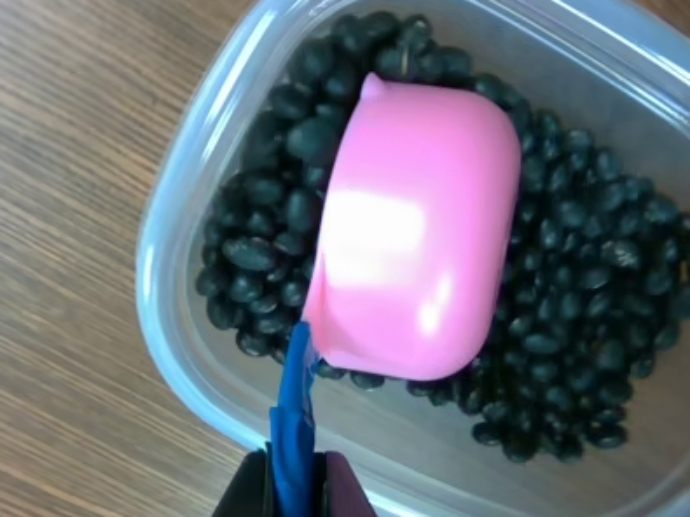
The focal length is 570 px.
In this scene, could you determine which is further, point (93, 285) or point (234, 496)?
point (93, 285)

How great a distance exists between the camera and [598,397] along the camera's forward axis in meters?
0.17

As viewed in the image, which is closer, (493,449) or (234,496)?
(234,496)

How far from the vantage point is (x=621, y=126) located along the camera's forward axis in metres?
0.20

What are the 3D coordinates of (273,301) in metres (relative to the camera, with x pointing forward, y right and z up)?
(0.146, -0.019, -0.011)

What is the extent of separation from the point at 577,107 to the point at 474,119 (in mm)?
71

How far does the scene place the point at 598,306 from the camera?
0.17 meters

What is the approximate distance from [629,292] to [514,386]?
0.04 metres

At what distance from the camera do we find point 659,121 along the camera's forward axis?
0.20 meters

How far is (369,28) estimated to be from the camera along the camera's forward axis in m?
0.15

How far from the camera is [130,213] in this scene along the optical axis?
0.18 m

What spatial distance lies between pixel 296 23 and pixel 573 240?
10.2 centimetres

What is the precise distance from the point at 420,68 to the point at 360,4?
3.3 cm

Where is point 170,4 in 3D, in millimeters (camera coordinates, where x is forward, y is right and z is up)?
(163, -51, 75)

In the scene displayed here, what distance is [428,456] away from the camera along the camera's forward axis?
225 millimetres

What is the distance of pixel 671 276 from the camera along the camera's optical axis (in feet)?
0.55

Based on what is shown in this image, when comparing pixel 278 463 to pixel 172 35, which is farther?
pixel 172 35

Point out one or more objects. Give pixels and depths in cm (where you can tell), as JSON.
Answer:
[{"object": "clear tub", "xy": [180, 344]}, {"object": "pink scoop", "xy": [416, 231], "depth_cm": 13.1}]
